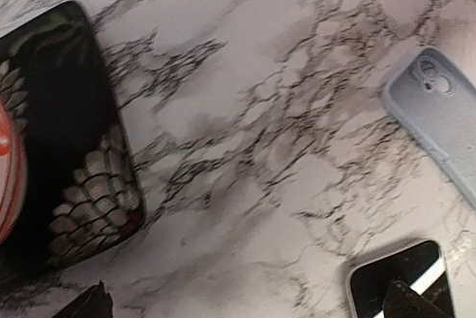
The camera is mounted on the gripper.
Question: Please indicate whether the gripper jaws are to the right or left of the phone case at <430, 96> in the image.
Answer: Left.

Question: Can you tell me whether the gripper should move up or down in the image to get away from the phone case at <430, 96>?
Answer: Down.

